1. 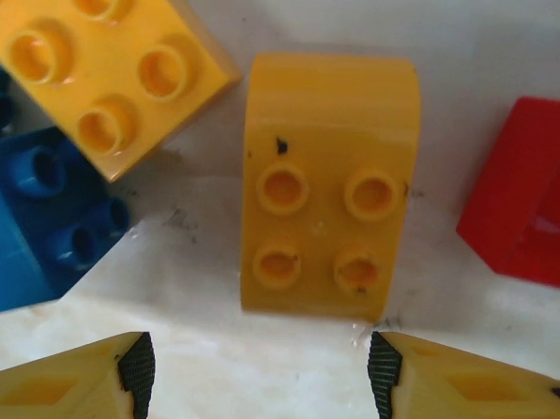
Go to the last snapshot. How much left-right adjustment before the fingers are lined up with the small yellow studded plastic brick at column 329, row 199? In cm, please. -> right 1.2
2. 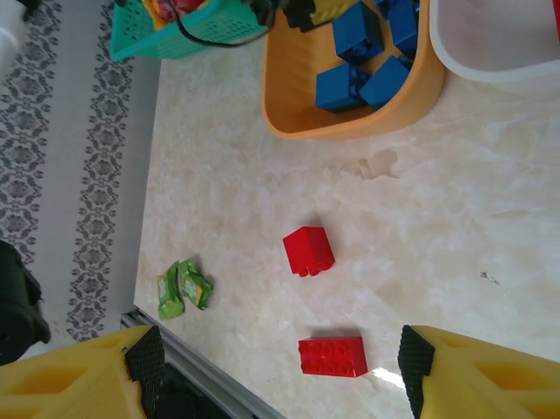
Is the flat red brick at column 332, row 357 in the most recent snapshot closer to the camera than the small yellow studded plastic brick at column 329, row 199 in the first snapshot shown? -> no
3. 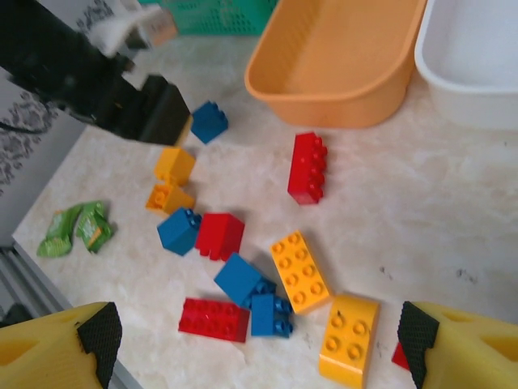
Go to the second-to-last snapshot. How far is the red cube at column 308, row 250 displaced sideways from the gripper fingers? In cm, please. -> right 2.7
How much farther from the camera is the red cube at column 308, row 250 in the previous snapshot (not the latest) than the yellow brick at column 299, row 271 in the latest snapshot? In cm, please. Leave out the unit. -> 6.4
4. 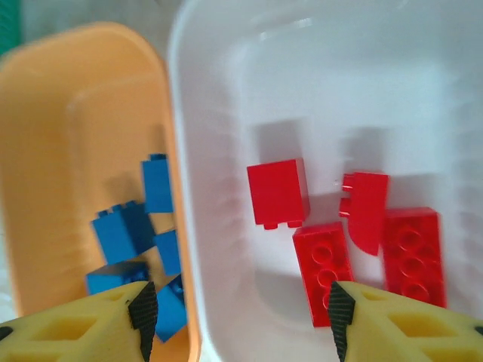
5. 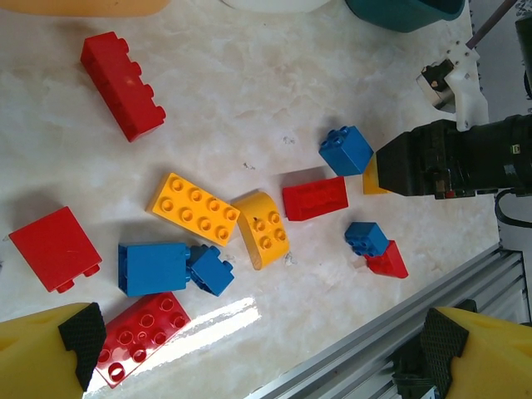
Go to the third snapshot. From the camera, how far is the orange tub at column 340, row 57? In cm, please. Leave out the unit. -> 37.0
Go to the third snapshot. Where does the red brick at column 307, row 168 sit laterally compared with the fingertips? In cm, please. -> right 4.4
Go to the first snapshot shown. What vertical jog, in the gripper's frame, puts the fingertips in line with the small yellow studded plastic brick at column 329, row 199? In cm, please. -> up 4.4
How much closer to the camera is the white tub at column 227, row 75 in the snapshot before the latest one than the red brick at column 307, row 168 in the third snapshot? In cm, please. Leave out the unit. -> 9.0
